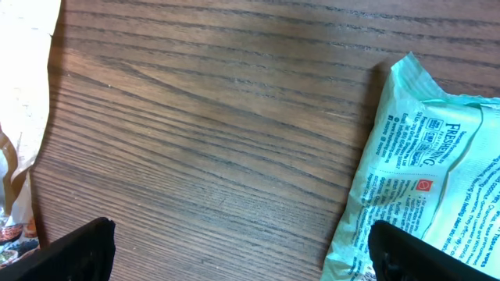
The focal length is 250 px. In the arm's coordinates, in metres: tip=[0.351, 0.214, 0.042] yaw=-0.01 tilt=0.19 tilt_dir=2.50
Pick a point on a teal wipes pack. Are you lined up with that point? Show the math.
Teal wipes pack: pixel (426, 187)
Spot straight below the gripper: (261, 175)
Error right in the picture ≈ 0.069 m
Error up in the picture ≈ 0.013 m (as if seen from straight overhead; perspective puts the point's pixel below the landing spot)
Picture right, in the arm's axes = (cos(yaw), sin(yaw)) = (cos(-0.01), sin(-0.01)) = (1.000, -0.010)
Picture up, in the arm's axes = (-sin(yaw), cos(yaw)) = (0.010, 1.000)
Move = error right × picture right + error up × picture up = 0.069 × (1.000, -0.010) + 0.013 × (0.010, 1.000) = (0.069, 0.012) m
Goal = tip + move = (0.351, 0.214) + (0.069, 0.012) = (0.420, 0.226) m
Length of the move = √(0.069² + 0.012²) = 0.070 m
Lined up (within 0.02 m)? 0.070 ≥ 0.02, so no
